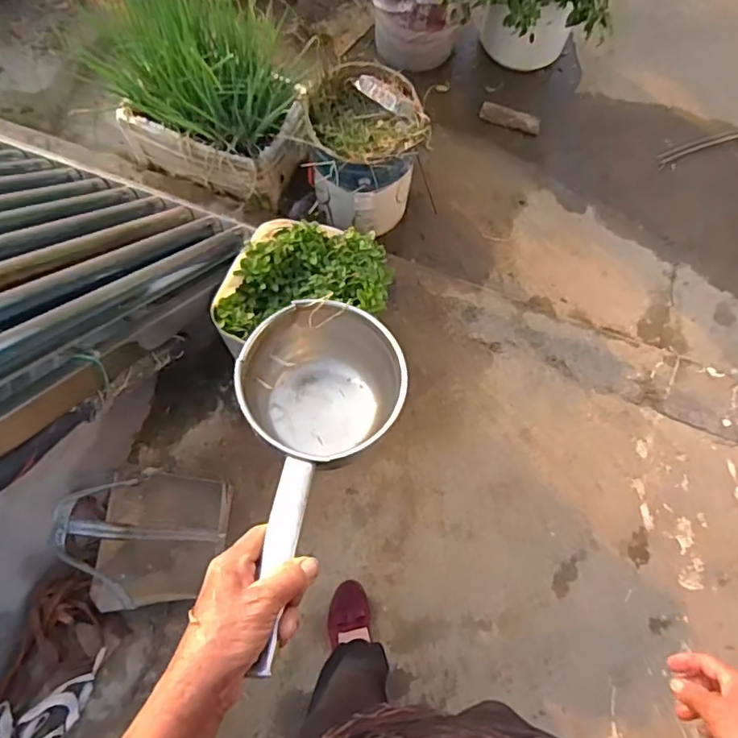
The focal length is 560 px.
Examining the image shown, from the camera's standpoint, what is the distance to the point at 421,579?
1.218 meters

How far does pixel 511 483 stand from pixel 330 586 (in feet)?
1.525

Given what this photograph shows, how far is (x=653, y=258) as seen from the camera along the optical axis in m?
1.571

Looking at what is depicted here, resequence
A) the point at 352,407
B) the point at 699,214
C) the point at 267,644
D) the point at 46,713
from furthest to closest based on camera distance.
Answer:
the point at 699,214 → the point at 46,713 → the point at 352,407 → the point at 267,644

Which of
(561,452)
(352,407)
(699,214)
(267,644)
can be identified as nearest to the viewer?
(267,644)

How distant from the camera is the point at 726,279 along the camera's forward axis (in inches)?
61.09

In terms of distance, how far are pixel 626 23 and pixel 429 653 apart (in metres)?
1.846

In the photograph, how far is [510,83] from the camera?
68.94 inches

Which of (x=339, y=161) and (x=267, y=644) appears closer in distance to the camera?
(x=267, y=644)

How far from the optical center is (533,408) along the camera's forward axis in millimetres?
1342

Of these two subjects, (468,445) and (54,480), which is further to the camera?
(468,445)

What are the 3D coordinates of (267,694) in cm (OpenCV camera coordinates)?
(-20.3, 64.8, 111.4)

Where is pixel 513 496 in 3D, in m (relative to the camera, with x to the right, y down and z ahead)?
(0.330, 0.291, 1.277)

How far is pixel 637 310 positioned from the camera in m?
1.504

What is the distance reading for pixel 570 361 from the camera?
1379 millimetres

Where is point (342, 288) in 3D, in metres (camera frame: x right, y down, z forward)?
(-0.050, -0.154, 1.075)

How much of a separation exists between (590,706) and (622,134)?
156.1 centimetres

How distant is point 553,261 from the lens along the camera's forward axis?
5.184 ft

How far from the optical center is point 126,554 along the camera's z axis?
1176 mm

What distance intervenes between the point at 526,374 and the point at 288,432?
0.924 meters

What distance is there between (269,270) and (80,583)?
29.40 inches

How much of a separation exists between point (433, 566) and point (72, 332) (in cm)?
85.9

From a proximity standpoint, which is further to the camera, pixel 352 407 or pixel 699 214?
pixel 699 214
